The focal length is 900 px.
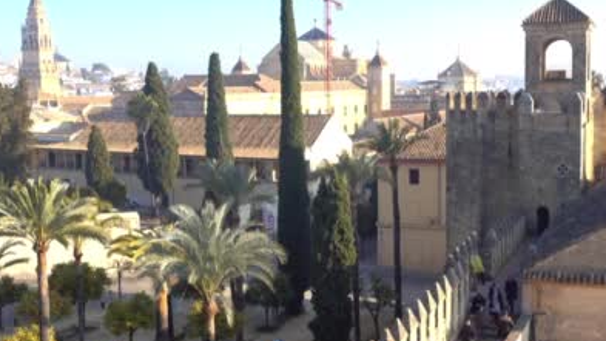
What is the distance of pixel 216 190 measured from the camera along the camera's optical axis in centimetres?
3853

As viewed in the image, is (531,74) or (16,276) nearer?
(531,74)

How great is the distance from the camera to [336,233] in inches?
1182

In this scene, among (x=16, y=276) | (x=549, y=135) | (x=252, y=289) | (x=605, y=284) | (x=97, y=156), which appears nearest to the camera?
(x=605, y=284)

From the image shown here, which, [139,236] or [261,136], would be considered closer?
[139,236]

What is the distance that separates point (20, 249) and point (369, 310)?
1847 centimetres

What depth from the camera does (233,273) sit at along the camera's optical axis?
980 inches

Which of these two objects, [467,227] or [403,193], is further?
[403,193]

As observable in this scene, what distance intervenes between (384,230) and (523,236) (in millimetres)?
14181

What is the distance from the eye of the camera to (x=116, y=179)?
197 feet

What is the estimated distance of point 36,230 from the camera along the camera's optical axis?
977 inches

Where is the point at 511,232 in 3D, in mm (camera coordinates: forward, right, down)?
(29747, 6916, 2048)

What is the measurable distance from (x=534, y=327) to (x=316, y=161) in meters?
35.2

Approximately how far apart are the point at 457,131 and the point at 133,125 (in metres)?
37.4

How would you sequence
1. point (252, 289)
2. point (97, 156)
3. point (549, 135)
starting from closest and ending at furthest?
1. point (549, 135)
2. point (252, 289)
3. point (97, 156)

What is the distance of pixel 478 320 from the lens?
23895mm

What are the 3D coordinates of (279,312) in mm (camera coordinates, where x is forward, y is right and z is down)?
(38225, -989, 6064)

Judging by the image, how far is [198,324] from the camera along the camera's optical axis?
3075cm

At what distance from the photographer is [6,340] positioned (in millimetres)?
25993

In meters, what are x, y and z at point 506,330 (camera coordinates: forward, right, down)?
(22.41, 5.12, 4.03)

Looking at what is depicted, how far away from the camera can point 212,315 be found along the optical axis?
73.3 ft

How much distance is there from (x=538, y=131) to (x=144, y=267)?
1421 cm

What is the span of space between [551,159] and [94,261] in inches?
986
